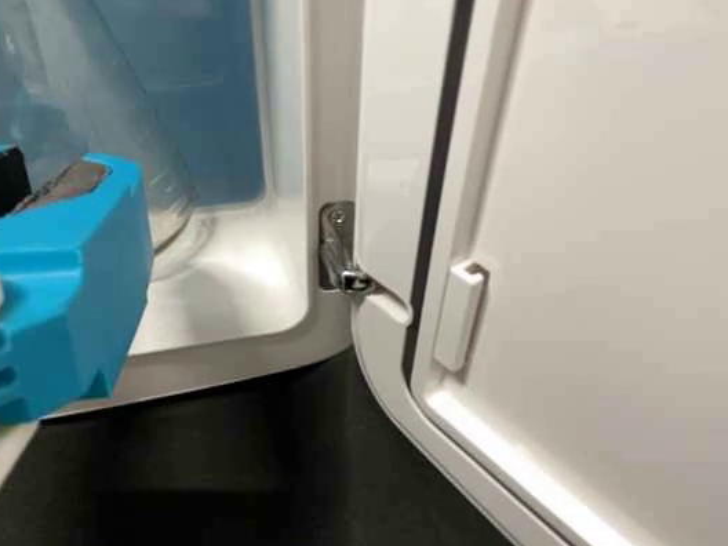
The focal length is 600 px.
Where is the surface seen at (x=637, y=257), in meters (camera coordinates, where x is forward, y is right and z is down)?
(0.117, 0.051, -0.003)

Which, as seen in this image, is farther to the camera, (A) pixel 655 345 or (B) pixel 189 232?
(B) pixel 189 232

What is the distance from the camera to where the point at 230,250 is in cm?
24.7

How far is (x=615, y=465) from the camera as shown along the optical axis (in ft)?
0.466

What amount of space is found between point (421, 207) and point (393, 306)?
0.137 ft

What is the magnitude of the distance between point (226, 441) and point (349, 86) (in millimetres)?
127

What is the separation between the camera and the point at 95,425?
0.211 m

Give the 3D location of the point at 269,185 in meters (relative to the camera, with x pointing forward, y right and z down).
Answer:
(0.258, -0.041, -0.038)

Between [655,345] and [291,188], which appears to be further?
[291,188]

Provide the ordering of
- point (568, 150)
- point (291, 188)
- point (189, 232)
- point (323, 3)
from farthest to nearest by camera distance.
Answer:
1. point (189, 232)
2. point (291, 188)
3. point (323, 3)
4. point (568, 150)

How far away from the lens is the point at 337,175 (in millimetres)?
179

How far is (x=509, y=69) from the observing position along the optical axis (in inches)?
4.78

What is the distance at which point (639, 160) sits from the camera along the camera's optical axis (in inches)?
4.32

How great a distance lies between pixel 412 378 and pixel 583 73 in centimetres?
10.2

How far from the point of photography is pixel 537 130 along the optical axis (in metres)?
0.123

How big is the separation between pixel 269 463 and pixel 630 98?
0.155 metres

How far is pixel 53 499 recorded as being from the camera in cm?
18.9

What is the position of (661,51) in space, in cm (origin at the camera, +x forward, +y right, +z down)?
(10.0, 4.7, -3.5)

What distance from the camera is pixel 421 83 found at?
0.445 feet

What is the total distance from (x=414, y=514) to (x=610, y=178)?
12.4 cm

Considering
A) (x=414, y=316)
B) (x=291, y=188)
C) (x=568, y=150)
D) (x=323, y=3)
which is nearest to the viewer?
(x=568, y=150)

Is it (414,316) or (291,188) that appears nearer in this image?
(414,316)

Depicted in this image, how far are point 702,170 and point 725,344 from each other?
0.104ft
